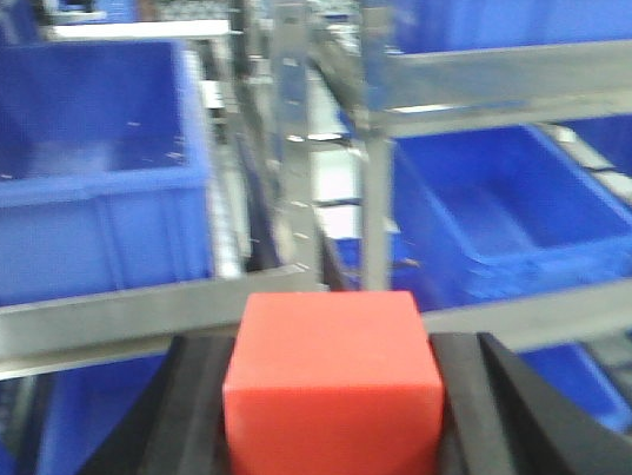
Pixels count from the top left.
**Question:** Say the depth of the shiny steel rail at [84, 324]. Roughly is fine.
**Answer:** About 27in.

**Question:** How distant is the red block at [333, 407] from the shiny steel rail at [84, 324]? Roughly is fine.
**Answer:** About 26in.

**Question:** What is the depth value of the red block at [333, 407]? Roughly is fine.
**Answer:** About 3in.

